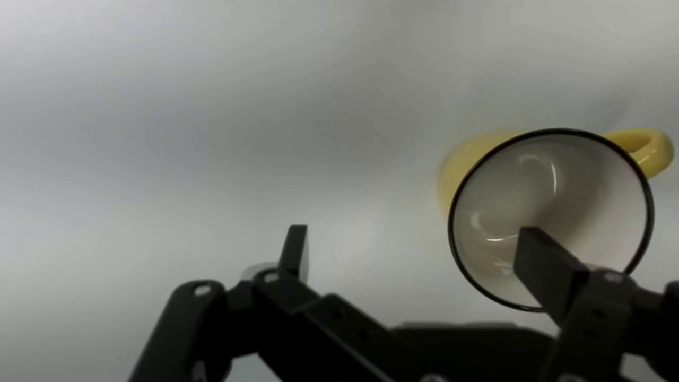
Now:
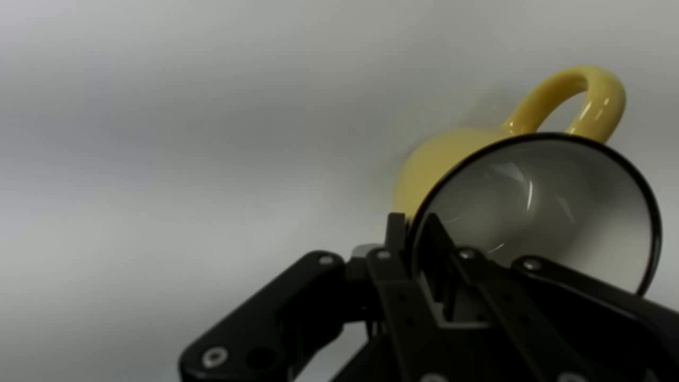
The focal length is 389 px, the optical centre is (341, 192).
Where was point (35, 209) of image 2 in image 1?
[148, 245]
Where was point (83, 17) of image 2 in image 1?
[162, 84]
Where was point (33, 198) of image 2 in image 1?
[145, 236]
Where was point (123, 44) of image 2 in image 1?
[195, 97]
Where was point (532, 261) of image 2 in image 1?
on the gripper
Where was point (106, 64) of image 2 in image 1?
[184, 116]
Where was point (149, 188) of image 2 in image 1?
[233, 207]
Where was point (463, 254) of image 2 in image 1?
on the gripper
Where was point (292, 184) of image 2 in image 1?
[347, 178]
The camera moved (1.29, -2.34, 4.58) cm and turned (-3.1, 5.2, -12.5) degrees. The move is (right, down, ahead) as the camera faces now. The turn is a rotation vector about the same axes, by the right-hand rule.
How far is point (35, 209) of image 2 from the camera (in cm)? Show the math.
Same point in image 1: (148, 245)
Lens distortion: small
With the camera's turn undone = (148, 245) rotated by (3.1, -5.2, 12.5) degrees = (98, 177)
Shift in x = 98 − 35 = 63 px
Pixels from centre = 98 − 341 = -243 px
Depth = (focal length × move right − pixels from centre × move ahead) / shift = (389 × 1.29 − (-243) × 4.58) / 63 = (501.81 − (-1112.94)) / 63 = 1614.75 / 63 = 25.6 cm
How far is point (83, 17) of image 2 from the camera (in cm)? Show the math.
Same point in image 1: (162, 84)
Lens distortion: small
With the camera's turn undone = (162, 84) rotated by (3.1, -5.2, 12.5) degrees = (146, 13)
Shift in x = 146 − 83 = 63 px
Pixels from centre = 146 − 341 = -195 px
Depth = (focal length × move right − pixels from centre × move ahead) / shift = (389 × 1.29 − (-195) × 4.58) / 63 = (501.81 − (-893.1)) / 63 = 1394.91 / 63 = 22.1 cm
